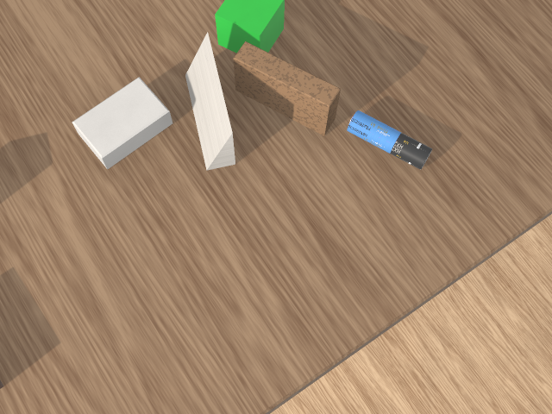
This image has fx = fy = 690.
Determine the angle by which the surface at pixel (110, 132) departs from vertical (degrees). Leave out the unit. 90
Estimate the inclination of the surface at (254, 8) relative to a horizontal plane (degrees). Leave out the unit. 0
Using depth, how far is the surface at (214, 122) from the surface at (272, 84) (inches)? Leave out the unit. 2.1
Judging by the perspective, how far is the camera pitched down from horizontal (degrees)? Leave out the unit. 69
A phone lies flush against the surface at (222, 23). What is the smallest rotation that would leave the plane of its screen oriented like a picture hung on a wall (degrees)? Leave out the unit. 1
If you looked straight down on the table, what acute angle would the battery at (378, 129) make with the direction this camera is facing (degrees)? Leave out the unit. 61
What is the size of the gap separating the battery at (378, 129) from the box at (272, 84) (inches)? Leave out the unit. 0.5
